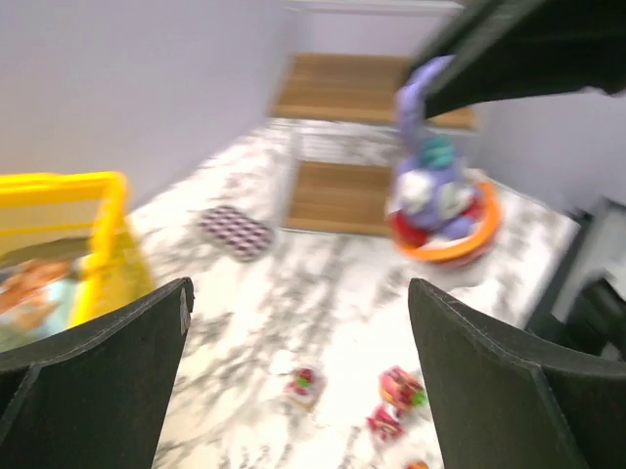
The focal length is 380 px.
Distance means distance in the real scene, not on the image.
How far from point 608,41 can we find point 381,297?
1.768 feet

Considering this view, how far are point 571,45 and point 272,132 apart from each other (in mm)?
847

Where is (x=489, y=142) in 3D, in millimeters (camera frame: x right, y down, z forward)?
(380, -213, 833)

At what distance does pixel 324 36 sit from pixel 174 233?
593mm

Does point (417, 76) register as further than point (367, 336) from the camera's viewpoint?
No

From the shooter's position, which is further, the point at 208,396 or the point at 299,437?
the point at 208,396

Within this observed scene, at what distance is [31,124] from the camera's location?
0.58 meters

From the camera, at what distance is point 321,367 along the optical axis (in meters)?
0.58

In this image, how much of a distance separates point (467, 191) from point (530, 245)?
652mm

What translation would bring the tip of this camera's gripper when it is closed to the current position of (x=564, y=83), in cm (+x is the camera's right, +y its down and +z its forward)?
(10.5, -8.0, 0.1)

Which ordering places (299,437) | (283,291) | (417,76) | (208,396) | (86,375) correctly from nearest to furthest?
(86,375), (417,76), (299,437), (208,396), (283,291)

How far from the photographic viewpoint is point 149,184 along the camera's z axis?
2.606 feet

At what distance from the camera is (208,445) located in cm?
51.4

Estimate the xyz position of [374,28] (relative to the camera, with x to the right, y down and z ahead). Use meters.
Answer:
(0.129, -0.465, 0.839)

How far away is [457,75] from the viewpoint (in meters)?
0.13

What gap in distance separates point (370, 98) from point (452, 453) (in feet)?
1.79

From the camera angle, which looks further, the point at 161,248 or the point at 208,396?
the point at 161,248

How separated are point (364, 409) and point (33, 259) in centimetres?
49.5

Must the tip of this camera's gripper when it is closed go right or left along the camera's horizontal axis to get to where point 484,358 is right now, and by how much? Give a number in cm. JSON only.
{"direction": "right", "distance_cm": 4.3}

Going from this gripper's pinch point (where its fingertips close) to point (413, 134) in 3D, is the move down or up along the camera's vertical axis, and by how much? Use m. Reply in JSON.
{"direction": "up", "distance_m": 0.056}

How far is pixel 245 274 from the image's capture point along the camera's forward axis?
0.68m

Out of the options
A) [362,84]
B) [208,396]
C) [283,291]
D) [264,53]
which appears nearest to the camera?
[208,396]

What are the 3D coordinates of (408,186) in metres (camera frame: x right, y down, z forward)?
(0.036, -0.021, 0.150)

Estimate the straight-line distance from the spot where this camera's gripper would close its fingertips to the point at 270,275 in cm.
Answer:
54.0

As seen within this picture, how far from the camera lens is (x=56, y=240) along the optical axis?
0.55 metres

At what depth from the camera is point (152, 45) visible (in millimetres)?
657

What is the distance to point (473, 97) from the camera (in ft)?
0.46
